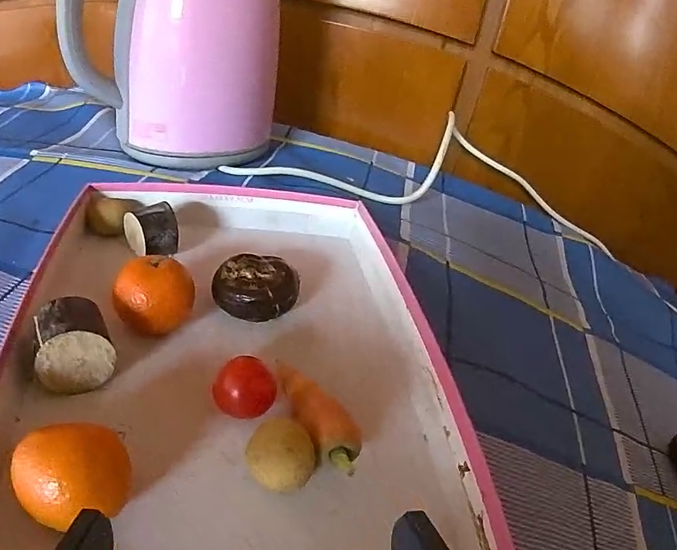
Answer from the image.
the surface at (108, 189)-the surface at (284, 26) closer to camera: The surface at (108, 189).
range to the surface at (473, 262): 15 in.
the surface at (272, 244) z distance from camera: 12 in.
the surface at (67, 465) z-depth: 4 in.
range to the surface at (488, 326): 12 in.
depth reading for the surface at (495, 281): 14 in.
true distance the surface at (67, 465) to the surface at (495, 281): 13 in.
